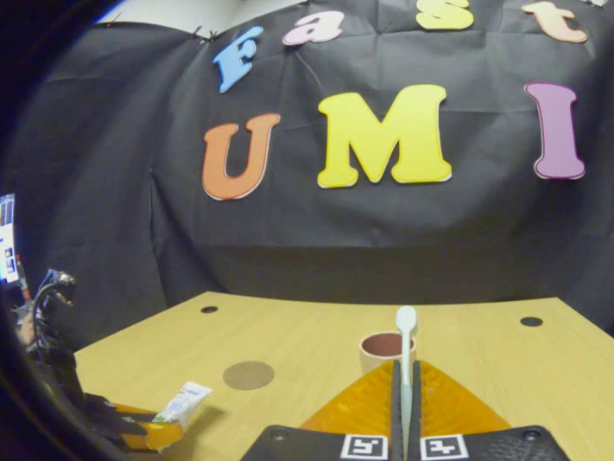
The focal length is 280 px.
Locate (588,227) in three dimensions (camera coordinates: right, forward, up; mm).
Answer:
(676, 415, 22)

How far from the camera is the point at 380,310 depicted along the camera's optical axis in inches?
25.44

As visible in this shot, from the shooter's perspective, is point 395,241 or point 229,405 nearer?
point 229,405

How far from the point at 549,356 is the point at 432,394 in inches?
16.50

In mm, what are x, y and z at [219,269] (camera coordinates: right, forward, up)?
(-309, 914, -141)

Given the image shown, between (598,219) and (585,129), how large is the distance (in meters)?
0.278

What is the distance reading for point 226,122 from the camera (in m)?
0.888

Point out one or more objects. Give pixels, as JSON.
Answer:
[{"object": "toothbrush", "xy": [405, 358]}, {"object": "tube", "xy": [184, 403]}]

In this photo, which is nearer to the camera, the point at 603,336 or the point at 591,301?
the point at 603,336

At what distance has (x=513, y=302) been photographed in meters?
0.537

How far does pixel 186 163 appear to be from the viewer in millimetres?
956

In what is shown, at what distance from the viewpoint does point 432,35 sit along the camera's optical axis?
22.64 inches

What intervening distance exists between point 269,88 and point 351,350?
0.879 m

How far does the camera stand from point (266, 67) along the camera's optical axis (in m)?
0.819

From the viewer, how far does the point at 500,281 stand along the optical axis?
560 millimetres

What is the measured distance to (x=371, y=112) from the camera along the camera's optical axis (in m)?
0.665

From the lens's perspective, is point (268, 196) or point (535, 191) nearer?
point (535, 191)

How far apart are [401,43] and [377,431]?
0.923 meters
